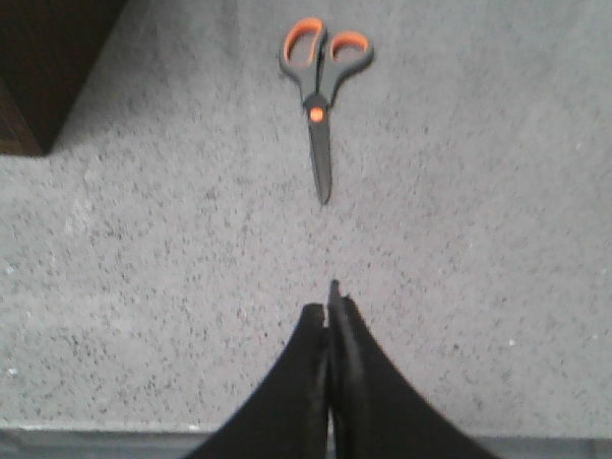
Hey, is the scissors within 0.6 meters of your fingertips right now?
Yep.
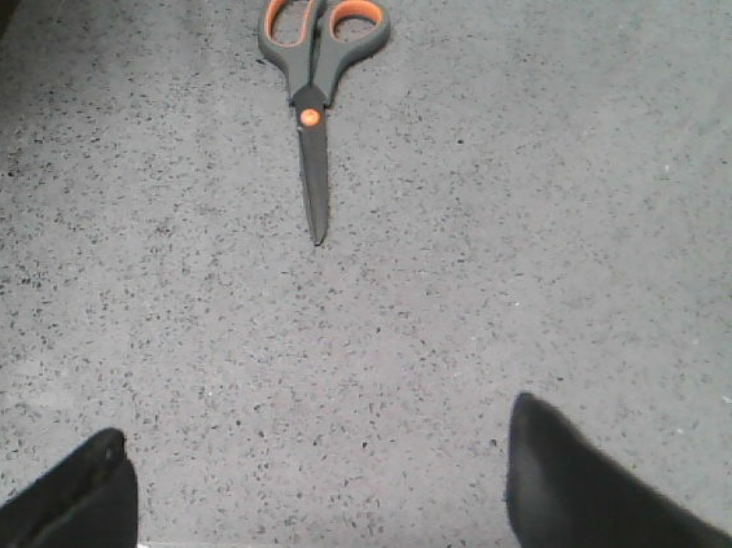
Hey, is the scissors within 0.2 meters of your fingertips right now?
Nope.
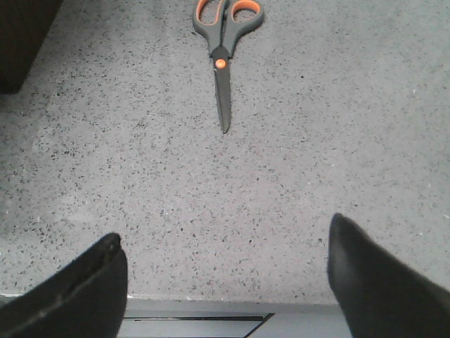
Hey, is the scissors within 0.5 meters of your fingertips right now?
Yep.
